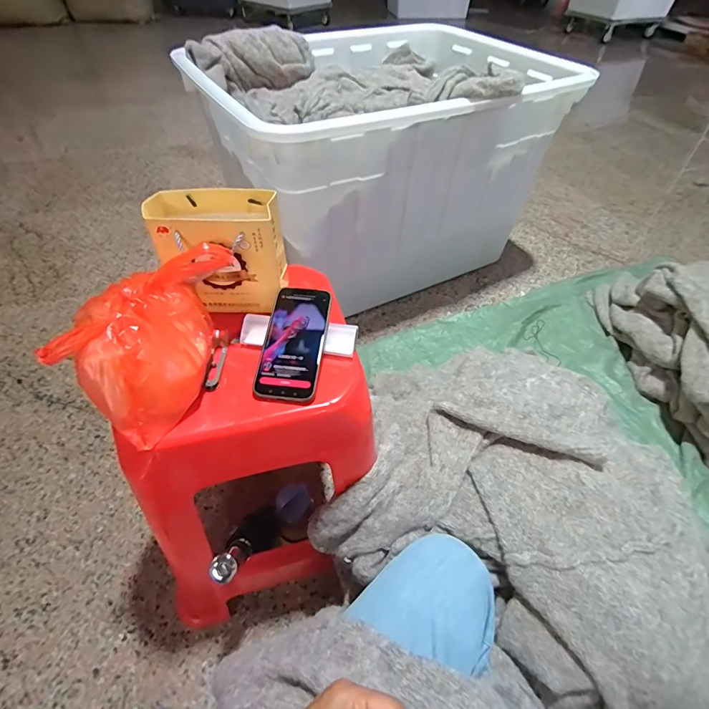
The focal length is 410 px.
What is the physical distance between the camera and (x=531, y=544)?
1.805 ft

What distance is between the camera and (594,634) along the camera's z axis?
507mm

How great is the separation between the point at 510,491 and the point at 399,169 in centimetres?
73.3

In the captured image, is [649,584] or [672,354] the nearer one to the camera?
[649,584]

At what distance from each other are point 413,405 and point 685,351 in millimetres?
732

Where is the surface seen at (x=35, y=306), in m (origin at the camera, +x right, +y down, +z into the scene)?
(-1.011, -0.153, 1.308)

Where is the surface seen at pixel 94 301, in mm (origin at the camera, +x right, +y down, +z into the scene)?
(-296, -61, 469)

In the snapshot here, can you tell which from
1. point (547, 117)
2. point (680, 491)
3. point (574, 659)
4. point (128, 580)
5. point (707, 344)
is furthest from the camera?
point (547, 117)

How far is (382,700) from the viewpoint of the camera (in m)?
0.319

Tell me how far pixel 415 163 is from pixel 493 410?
0.620 m

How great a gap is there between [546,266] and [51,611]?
1610 millimetres

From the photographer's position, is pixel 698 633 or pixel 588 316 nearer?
pixel 698 633

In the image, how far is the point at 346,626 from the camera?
16.45 inches

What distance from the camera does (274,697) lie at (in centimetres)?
36.0

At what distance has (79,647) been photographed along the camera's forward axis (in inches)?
27.95

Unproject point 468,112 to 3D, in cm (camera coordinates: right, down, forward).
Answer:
(25.1, -53.2, 90.9)

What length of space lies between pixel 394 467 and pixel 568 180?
1744mm

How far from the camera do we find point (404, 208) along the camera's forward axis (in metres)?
1.049

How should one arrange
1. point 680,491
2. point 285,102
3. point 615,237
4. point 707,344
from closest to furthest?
point 680,491 < point 707,344 < point 285,102 < point 615,237

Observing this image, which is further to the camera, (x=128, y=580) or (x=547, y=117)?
(x=547, y=117)

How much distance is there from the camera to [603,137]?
2.128m

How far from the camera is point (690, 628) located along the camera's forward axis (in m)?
0.528

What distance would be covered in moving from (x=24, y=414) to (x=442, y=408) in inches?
39.85
